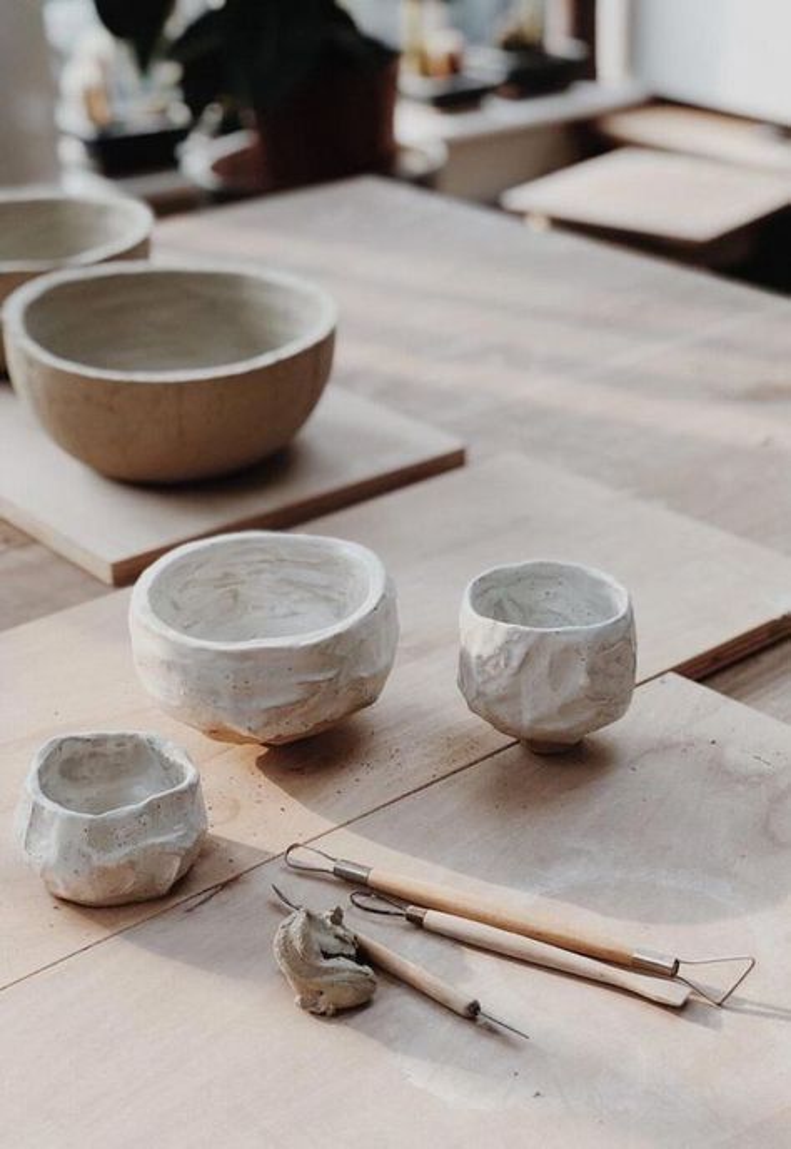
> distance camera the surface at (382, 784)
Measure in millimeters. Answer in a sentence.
Judging by eye, the surface at (382, 784) is 1161 millimetres from the camera.
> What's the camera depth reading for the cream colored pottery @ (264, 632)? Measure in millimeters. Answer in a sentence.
The estimated depth of the cream colored pottery @ (264, 632) from the camera is 1241 millimetres.
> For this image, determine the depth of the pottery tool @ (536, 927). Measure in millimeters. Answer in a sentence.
The depth at the pottery tool @ (536, 927) is 1047 millimetres.
